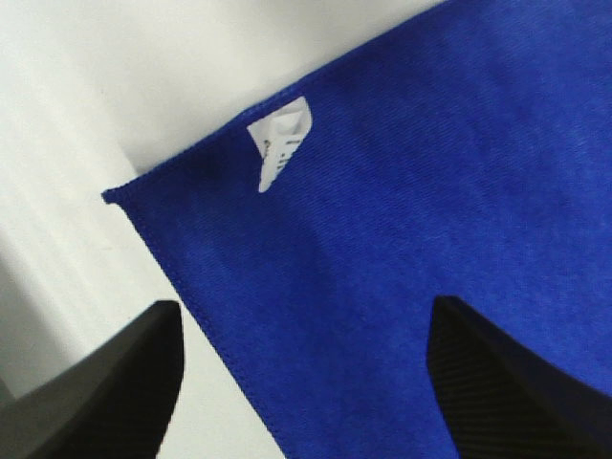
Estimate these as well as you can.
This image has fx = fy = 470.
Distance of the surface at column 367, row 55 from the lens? 18.1cm
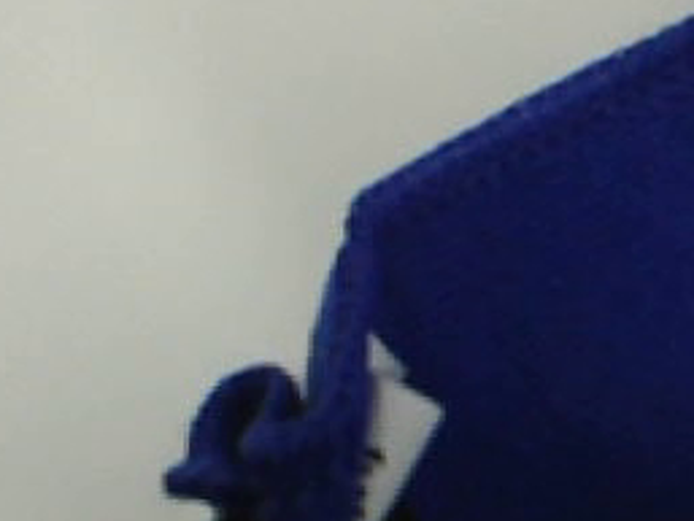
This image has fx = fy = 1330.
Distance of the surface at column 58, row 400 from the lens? 25.0cm
